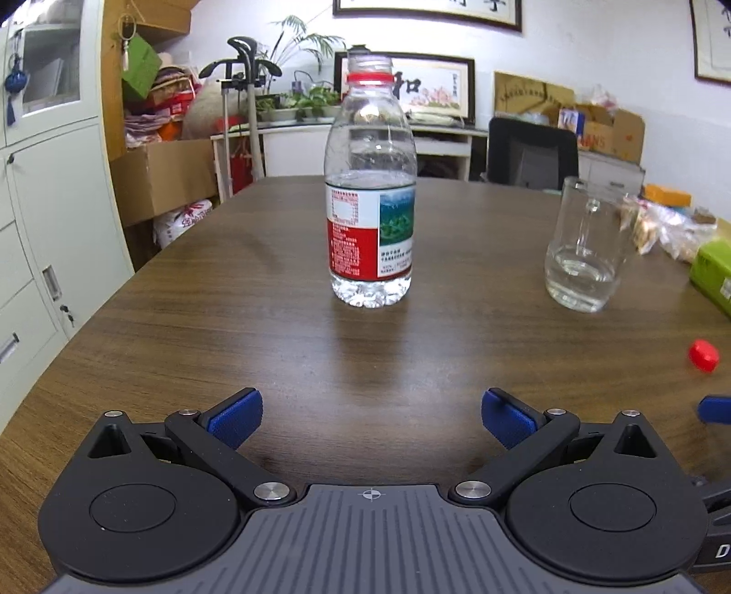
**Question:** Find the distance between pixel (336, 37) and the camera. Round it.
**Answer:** 154 centimetres

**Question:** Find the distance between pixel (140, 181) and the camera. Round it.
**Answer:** 113 centimetres

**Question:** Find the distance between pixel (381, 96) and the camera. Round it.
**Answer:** 18 centimetres

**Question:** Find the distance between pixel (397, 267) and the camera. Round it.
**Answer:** 23 centimetres

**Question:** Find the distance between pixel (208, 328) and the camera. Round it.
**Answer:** 23 centimetres

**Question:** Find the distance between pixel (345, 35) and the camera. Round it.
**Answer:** 159 centimetres

